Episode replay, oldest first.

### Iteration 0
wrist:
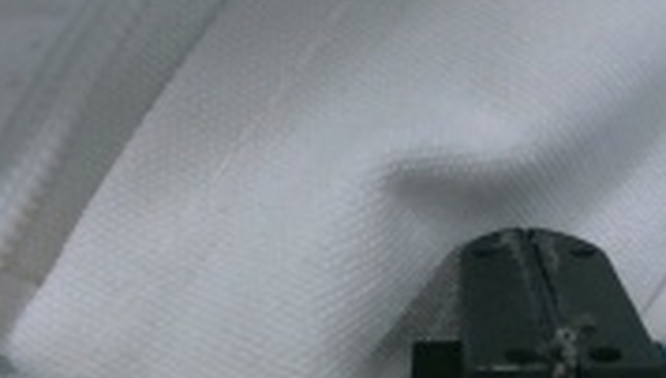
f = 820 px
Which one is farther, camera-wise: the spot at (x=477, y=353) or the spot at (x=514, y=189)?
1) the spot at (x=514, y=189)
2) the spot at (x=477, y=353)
1

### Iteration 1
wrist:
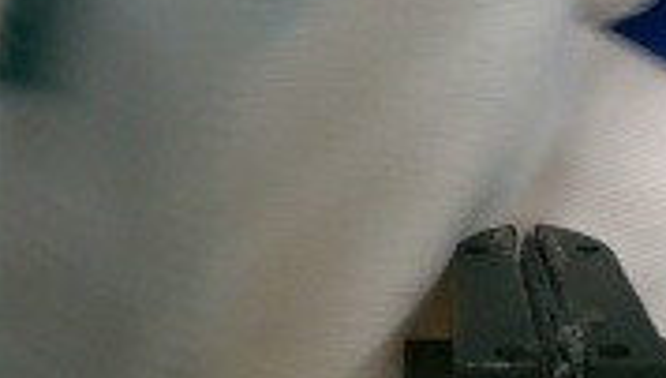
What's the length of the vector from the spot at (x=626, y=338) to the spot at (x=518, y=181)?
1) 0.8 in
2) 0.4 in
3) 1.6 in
3
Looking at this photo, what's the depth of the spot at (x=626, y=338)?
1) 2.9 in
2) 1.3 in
1
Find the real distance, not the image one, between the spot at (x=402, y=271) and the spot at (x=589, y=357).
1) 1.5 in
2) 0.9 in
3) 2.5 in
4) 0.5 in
1
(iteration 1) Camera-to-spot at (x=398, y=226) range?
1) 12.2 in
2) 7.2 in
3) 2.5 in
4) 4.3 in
4
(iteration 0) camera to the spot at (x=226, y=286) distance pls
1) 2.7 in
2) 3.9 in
2
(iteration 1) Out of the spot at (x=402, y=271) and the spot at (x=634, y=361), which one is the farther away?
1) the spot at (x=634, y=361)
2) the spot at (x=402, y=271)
2
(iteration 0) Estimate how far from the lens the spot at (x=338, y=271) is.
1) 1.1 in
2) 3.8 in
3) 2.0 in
2
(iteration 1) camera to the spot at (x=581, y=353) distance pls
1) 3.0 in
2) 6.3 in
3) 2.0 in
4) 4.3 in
1
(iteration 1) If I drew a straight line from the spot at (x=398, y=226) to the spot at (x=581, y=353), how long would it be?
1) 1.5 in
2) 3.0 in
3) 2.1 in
1
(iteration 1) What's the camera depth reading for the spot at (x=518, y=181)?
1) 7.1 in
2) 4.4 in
2
